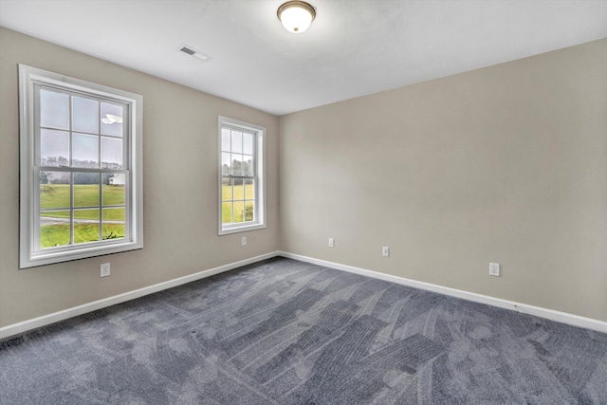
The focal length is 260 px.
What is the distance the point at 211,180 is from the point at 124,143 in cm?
110

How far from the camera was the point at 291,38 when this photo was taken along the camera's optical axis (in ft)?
7.58

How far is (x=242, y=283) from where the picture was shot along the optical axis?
11.3 ft

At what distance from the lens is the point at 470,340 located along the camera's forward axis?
2160 mm

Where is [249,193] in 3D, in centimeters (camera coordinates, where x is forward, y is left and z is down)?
(448, 92, -15)

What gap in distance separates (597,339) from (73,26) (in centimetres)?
503

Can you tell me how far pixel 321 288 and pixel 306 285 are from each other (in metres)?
0.21

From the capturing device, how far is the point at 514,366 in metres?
1.83

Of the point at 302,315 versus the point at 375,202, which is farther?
the point at 375,202

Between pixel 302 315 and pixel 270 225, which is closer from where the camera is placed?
pixel 302 315

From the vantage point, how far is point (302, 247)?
14.8 ft

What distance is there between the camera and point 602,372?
1.78 m

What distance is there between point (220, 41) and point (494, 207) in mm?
3191

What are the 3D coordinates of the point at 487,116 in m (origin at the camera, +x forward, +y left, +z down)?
(2.80, -1.97, -0.92)

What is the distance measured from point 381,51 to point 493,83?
1296 mm

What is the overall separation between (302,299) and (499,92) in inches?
120

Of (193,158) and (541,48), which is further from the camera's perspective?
(193,158)

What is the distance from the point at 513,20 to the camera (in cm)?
206

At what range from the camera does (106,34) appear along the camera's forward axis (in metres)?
2.27

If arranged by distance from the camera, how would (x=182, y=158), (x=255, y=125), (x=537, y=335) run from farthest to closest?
(x=255, y=125) → (x=182, y=158) → (x=537, y=335)

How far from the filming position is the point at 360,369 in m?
1.81

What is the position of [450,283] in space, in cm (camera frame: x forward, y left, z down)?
(308, -172, 95)

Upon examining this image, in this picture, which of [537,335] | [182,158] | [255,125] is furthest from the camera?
[255,125]
